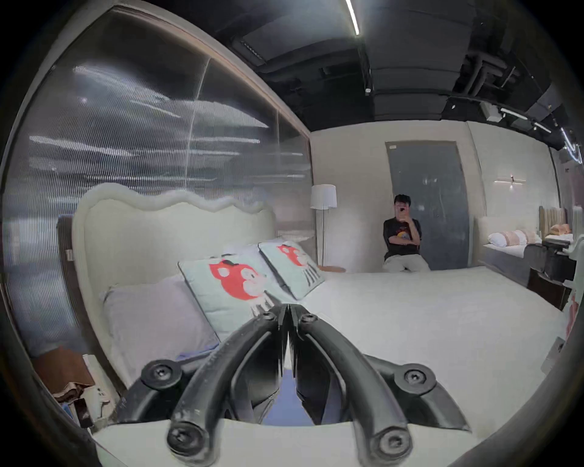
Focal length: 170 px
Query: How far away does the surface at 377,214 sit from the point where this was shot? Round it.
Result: ~2.7 meters.
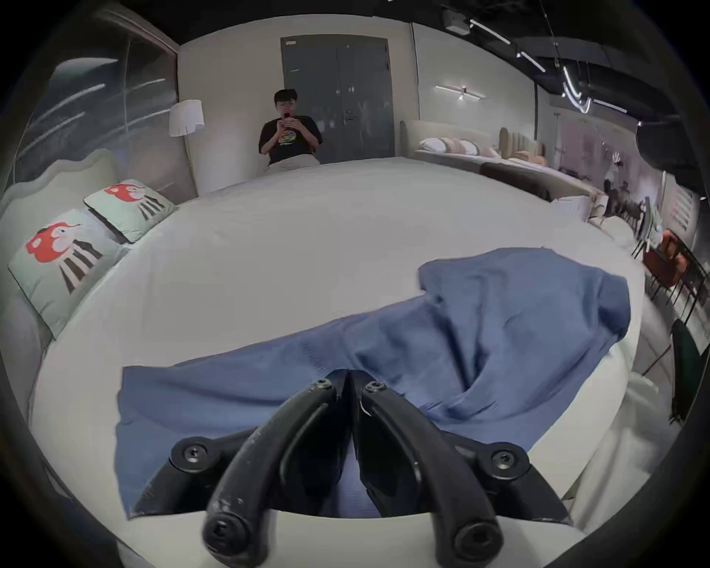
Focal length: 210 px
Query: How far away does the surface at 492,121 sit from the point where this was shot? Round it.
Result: ~2.6 meters.
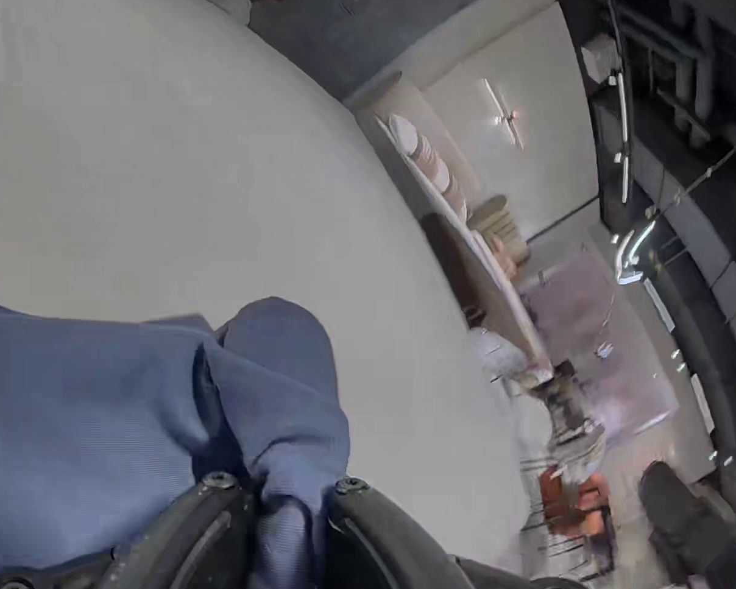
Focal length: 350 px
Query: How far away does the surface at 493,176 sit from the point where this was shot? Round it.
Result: ~4.1 meters.
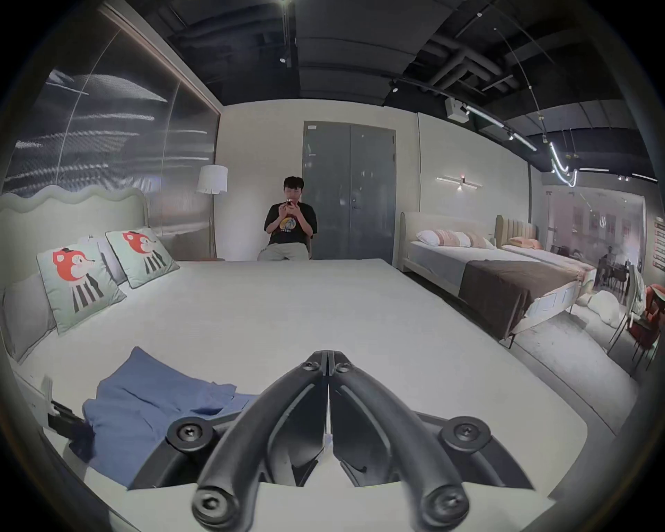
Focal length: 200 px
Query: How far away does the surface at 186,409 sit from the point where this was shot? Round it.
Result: ~0.2 meters.
